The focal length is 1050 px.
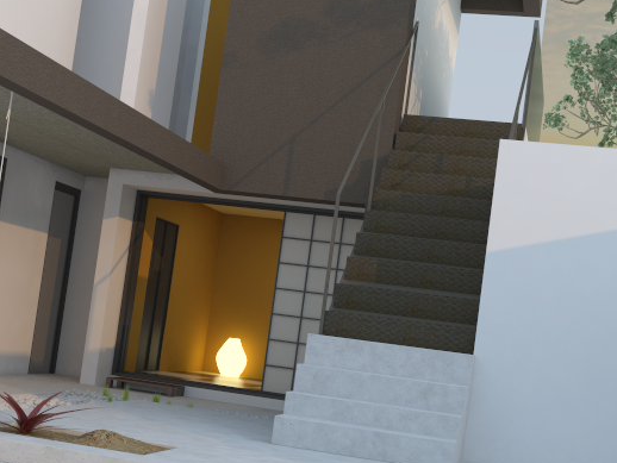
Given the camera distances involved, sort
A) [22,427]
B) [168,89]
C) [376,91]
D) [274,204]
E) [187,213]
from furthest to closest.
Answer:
[187,213] > [168,89] > [274,204] > [376,91] > [22,427]

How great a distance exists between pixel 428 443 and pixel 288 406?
3.25ft

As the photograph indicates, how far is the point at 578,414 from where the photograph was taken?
275 inches

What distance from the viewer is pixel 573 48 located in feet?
50.0

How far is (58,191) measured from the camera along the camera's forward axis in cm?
1118

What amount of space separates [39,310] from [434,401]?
553 centimetres

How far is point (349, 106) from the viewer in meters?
9.85

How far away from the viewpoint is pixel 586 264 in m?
7.09

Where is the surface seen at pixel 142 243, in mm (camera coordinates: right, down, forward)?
(-1770, 131, 11244)

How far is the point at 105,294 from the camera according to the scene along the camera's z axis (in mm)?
10521

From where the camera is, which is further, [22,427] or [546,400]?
[546,400]

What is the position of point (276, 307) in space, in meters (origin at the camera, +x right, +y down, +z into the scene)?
(-0.32, 0.77, 10.58)

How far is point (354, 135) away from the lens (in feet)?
32.2

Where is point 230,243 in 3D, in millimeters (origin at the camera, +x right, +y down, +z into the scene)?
(-1007, 158, 13618)

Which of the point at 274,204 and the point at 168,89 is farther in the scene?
the point at 168,89

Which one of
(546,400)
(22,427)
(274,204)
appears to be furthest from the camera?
(274,204)

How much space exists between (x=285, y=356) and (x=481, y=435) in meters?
3.67

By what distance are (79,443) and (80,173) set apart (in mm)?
6194

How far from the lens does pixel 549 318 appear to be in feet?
23.3

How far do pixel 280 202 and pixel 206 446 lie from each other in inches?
184

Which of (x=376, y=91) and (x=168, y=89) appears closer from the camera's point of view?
(x=376, y=91)

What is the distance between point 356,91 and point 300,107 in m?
0.55

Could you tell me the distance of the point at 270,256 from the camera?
44.2ft
